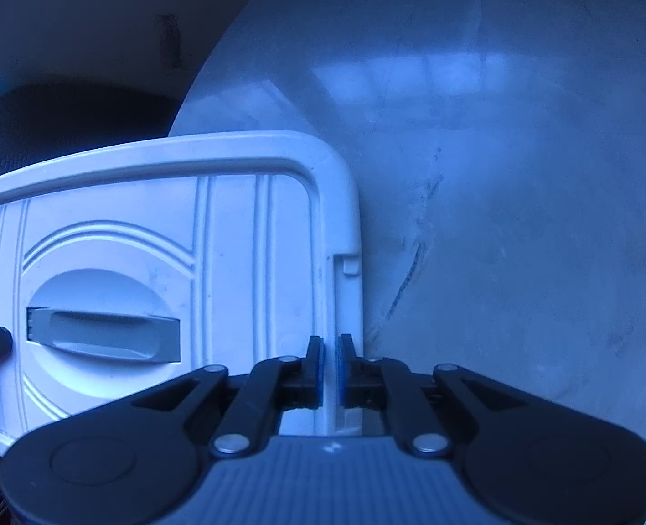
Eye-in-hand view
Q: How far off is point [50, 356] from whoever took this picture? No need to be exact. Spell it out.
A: fourteen centimetres
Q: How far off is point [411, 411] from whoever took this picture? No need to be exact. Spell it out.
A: seven centimetres
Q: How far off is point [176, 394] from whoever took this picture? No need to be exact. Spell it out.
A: eight centimetres
